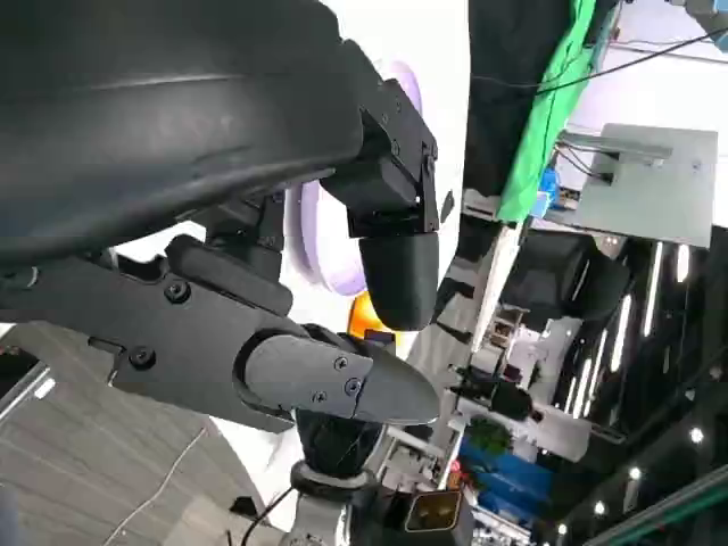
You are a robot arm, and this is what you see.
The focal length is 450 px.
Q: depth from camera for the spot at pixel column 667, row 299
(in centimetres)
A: The depth is 480.4 centimetres.
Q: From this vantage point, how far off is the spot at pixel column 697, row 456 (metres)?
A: Estimated at 3.541 metres.
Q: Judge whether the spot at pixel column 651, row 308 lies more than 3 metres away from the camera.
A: yep
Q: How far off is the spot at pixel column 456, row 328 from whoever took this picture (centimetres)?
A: The camera is 214.7 centimetres from the spot at pixel column 456, row 328.
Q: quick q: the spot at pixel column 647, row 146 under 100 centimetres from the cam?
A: nope
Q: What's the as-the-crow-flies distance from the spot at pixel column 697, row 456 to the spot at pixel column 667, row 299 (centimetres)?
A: Approximately 183.5 centimetres.
